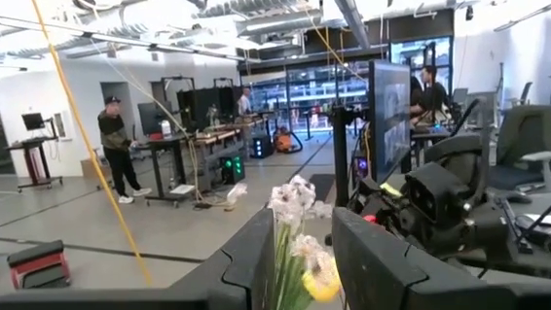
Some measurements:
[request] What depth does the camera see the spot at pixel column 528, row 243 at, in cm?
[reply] Roughly 98 cm.
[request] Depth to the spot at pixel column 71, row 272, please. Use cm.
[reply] Roughly 276 cm.
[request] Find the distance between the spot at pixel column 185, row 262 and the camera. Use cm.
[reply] Roughly 281 cm.
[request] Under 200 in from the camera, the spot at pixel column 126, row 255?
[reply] Yes.
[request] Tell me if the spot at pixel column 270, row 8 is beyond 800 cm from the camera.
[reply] No.
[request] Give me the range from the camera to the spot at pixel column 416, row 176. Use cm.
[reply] Roughly 34 cm.
